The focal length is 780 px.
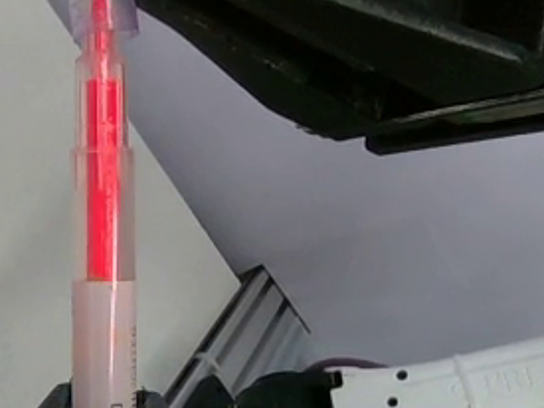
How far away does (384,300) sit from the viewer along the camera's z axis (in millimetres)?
802

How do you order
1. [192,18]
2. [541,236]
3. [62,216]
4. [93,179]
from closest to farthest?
[93,179] → [192,18] → [62,216] → [541,236]

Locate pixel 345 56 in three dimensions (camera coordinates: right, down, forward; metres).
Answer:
(0.012, -0.025, 0.140)

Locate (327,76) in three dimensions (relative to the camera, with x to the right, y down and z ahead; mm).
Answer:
(10, -24, 158)

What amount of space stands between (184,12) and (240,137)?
0.645 m

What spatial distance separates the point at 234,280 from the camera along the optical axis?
784 millimetres

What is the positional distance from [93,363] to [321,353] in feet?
2.474

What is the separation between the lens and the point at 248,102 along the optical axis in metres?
0.762

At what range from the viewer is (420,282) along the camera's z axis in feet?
2.579

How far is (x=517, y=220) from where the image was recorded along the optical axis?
738mm

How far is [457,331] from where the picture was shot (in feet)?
2.606

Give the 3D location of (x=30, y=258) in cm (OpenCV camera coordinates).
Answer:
(-17.8, 3.9, 55.7)

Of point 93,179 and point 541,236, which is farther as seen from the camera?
point 541,236

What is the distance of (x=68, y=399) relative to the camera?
12.7 centimetres

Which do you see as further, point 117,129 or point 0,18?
point 0,18

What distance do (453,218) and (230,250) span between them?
22.5cm

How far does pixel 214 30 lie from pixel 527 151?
61.6 centimetres

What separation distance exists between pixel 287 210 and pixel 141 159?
157 millimetres

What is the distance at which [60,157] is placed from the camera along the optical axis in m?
0.640

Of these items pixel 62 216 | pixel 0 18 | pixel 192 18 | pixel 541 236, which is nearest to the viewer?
pixel 192 18

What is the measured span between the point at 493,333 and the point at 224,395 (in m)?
0.286

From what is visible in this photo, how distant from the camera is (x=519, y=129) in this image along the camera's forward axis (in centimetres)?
16.3
